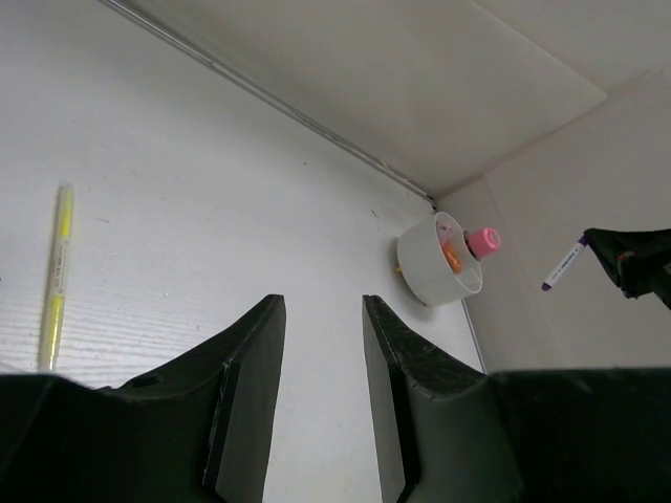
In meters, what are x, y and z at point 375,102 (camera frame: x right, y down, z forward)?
(0.065, -0.268, 0.706)

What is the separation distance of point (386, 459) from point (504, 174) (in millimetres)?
947

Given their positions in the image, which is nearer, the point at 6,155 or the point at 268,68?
the point at 6,155

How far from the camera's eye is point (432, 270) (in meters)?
0.646

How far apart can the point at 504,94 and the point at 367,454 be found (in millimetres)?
640

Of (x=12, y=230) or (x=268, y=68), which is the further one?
(x=268, y=68)

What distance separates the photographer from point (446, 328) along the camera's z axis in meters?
0.753

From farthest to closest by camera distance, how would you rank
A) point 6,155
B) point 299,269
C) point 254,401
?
point 299,269 → point 6,155 → point 254,401

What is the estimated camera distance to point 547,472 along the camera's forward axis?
29 mm

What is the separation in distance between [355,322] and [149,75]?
388 mm

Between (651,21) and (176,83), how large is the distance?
717 millimetres

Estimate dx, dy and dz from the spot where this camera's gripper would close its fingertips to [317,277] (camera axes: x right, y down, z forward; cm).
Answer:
(-2.2, 0.9, 38.2)

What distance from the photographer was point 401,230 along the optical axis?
30.74 inches

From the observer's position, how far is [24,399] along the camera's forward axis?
0.033 metres

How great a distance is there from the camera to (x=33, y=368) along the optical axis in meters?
0.268

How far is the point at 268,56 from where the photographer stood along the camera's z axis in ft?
1.936

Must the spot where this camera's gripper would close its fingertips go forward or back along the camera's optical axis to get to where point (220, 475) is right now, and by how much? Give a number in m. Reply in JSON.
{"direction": "back", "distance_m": 0.079}

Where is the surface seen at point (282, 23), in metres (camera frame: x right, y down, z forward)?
(-0.075, -0.314, 0.546)

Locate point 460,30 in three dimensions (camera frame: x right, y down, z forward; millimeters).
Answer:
(179, -332, 596)

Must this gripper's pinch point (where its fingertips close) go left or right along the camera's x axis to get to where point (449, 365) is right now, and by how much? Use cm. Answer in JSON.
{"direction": "right", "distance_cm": 2.8}

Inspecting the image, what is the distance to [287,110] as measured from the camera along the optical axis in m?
0.646

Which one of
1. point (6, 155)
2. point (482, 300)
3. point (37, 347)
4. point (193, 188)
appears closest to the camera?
point (37, 347)

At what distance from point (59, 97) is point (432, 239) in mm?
498

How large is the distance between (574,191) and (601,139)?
0.109m

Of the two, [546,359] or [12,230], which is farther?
[546,359]

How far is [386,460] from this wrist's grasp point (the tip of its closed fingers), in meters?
0.071

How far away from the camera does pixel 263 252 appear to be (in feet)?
1.564
